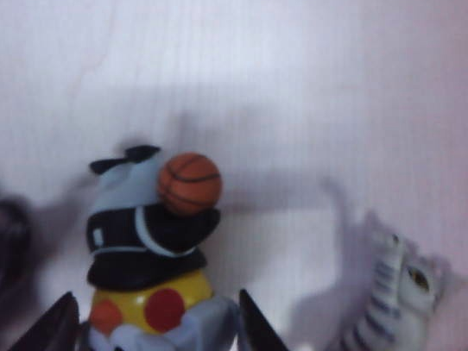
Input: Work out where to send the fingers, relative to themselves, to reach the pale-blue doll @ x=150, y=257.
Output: 2 millimeters to the left, 13 millimeters up and 0 millimeters forward
